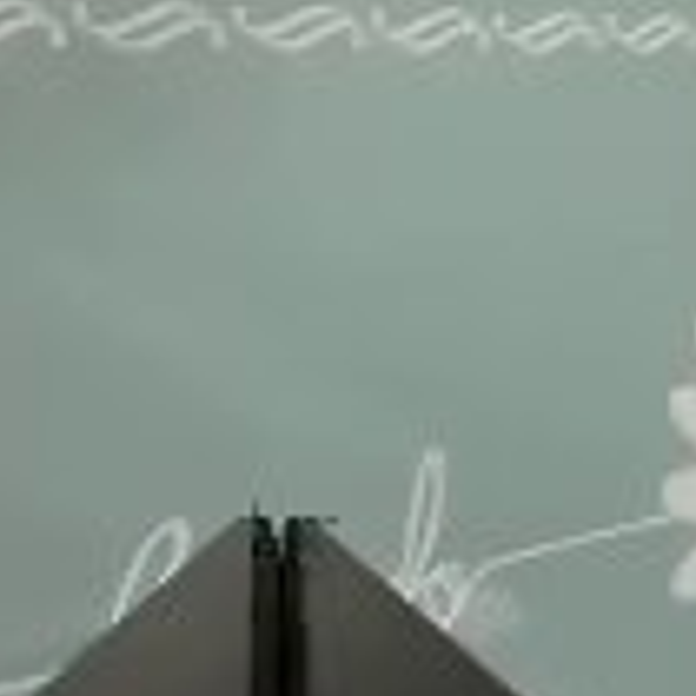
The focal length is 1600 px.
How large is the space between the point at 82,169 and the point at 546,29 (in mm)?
126

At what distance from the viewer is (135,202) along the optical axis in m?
0.295

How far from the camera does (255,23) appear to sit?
0.313 metres

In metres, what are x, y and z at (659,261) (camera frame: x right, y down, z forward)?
(0.075, -0.021, 0.384)

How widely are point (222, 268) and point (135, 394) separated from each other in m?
0.031

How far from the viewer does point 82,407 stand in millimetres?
287

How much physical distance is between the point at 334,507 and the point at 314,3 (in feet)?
0.335

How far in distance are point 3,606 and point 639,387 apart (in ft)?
0.552

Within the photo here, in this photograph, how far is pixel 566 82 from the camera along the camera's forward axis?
1.202 ft

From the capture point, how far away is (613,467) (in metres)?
0.372

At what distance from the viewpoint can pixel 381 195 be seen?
332 millimetres

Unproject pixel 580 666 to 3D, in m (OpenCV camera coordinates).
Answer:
(0.052, 0.072, 0.363)

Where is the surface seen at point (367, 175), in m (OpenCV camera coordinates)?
(0.004, -0.036, 0.329)

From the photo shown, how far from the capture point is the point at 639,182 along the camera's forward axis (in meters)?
0.381

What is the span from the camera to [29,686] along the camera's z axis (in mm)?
279

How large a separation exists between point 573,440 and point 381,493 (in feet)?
0.187

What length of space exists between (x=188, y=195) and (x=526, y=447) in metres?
0.101

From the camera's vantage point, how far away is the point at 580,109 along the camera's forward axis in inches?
14.51
